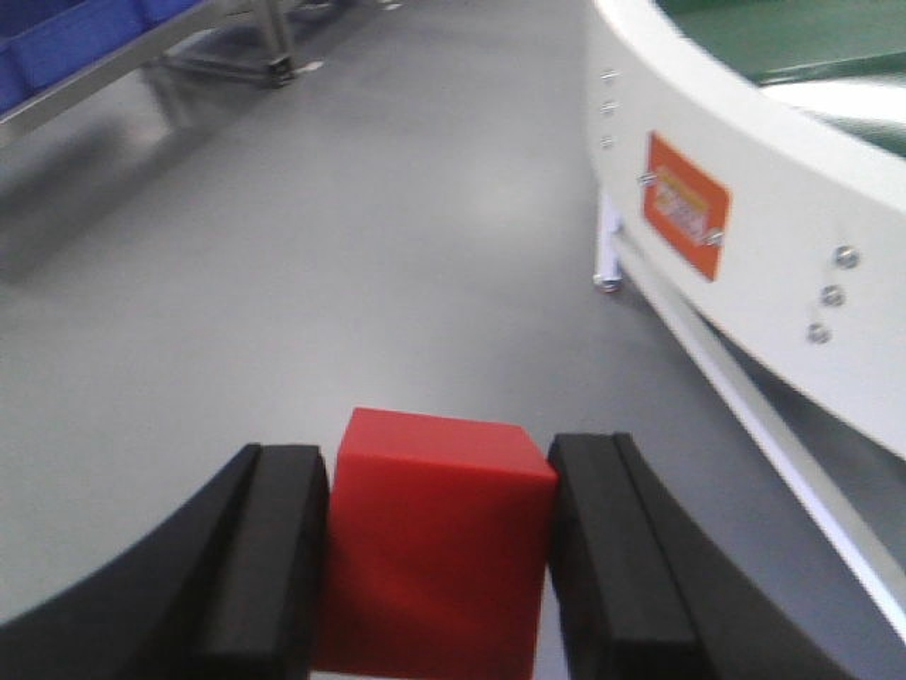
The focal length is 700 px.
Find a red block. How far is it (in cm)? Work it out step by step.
Position in the image: (442, 502)
Endpoints: (329, 538), (546, 561)
Span in pixels = √((546 - 329)² + (561 - 538)²) = 218 px
True span ≈ 3.5 cm
Distance from the camera = focal length · true span / span in pixels = 700 · 3.5 / 218 = 11.2 cm
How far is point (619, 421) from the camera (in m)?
1.367
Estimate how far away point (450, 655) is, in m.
0.115
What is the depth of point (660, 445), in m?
1.320
